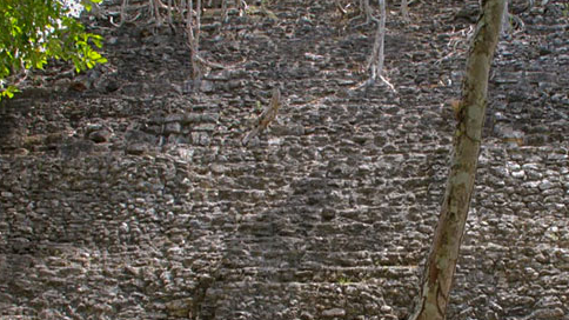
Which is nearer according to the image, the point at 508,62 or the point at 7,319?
the point at 7,319

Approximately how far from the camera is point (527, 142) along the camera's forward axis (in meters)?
14.4

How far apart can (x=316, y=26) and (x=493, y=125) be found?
6328 millimetres

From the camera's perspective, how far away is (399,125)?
15262 mm

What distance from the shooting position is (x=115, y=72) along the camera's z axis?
62.3ft

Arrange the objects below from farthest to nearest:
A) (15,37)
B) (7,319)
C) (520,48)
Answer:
(520,48), (7,319), (15,37)

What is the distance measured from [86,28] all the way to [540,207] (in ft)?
39.7

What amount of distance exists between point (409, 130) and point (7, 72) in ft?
23.9

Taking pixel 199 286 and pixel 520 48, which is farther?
pixel 520 48

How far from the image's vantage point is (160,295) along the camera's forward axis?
1256 centimetres

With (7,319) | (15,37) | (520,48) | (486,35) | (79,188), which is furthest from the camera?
(520,48)

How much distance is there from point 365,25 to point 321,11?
1.49 metres

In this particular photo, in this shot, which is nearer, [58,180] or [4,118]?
[58,180]

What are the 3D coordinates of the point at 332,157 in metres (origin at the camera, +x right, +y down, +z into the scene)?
(0.82, -0.05, 14.57)

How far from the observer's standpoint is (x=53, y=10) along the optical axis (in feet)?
31.9

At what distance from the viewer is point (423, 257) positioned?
11.8 m

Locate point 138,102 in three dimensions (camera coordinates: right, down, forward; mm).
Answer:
(-2852, -1107, 17416)

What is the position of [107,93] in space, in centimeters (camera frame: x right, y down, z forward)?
(-359, -134, 1820)

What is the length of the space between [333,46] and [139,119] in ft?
15.2

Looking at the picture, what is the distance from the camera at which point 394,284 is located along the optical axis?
1132 centimetres

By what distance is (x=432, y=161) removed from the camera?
1393 centimetres

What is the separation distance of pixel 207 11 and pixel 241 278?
1126cm

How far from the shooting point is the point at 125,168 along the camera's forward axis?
49.0 feet
